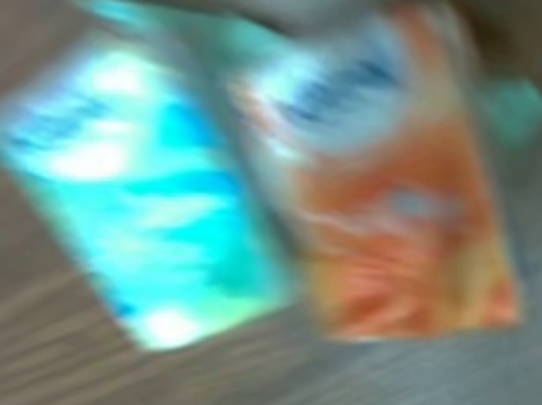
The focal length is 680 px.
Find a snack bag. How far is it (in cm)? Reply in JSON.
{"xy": [356, 98], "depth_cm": 14.4}
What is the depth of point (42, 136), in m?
0.16
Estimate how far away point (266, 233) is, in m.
0.17
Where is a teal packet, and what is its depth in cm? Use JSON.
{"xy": [102, 138], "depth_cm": 15.8}
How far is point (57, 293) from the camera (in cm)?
24.4
